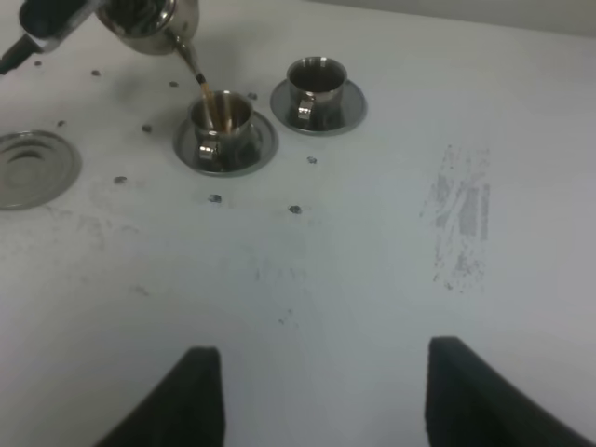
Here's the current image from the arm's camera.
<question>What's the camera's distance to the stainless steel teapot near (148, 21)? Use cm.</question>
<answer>41.1 cm</answer>
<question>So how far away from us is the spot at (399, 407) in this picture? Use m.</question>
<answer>0.363 m</answer>
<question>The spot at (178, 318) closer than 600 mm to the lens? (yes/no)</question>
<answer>yes</answer>
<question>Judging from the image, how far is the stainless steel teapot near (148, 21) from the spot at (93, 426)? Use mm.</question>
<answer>280 mm</answer>
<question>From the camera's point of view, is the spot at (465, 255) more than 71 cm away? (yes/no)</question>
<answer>no</answer>
